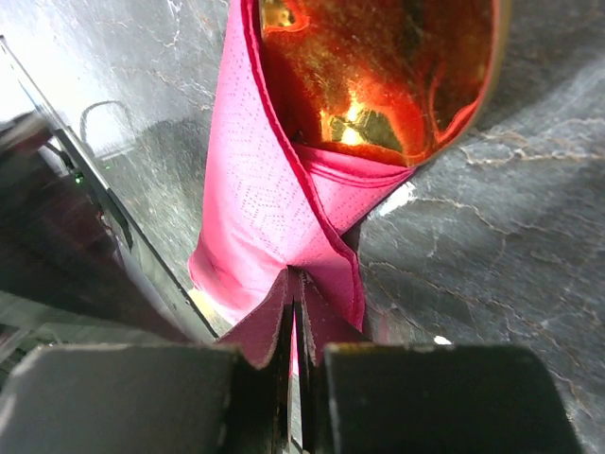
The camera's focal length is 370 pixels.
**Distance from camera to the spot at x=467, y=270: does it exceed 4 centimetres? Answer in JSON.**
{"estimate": true}

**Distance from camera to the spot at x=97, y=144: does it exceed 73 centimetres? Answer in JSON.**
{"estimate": false}

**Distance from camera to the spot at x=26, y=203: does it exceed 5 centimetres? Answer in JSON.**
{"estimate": true}

